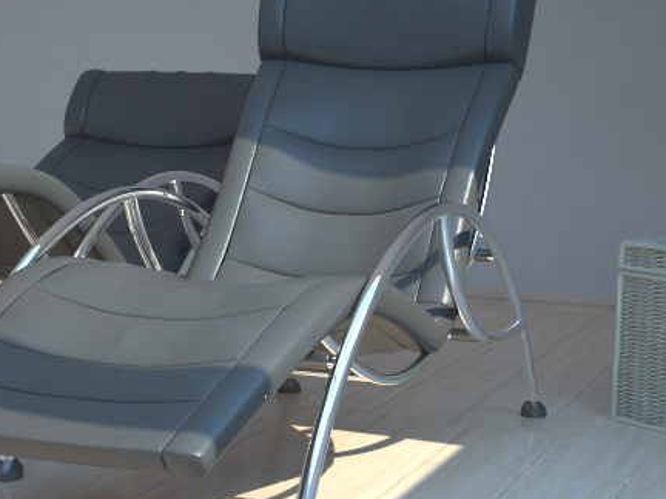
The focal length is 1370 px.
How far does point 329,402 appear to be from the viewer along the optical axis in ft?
7.80

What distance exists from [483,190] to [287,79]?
63 centimetres

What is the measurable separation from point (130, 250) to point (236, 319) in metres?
1.63

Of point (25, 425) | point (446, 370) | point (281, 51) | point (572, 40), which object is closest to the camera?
point (25, 425)

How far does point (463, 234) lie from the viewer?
128 inches

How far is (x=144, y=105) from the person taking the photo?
4587mm

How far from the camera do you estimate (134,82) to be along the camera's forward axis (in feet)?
15.2

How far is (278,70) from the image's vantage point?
3721mm

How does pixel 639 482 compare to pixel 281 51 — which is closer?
pixel 639 482

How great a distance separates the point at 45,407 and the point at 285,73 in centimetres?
163

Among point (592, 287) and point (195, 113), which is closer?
point (195, 113)

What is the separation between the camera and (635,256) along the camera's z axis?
372 cm

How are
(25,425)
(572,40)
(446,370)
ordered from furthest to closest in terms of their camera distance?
(572,40)
(446,370)
(25,425)

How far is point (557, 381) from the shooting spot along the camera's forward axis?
4323mm

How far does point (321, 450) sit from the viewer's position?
2.34m

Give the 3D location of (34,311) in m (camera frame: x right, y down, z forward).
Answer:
(-0.55, 0.12, 2.57)

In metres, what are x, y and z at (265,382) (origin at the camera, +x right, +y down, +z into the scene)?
(-0.11, 0.22, 2.26)

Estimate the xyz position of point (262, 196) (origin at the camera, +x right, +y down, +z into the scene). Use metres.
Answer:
(-0.18, -0.13, 3.49)

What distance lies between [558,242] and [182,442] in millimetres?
4031

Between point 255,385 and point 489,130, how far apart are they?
1351 millimetres

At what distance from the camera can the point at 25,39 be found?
6.86 metres

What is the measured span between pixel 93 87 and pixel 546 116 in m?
2.12

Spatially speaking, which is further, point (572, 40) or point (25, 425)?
point (572, 40)
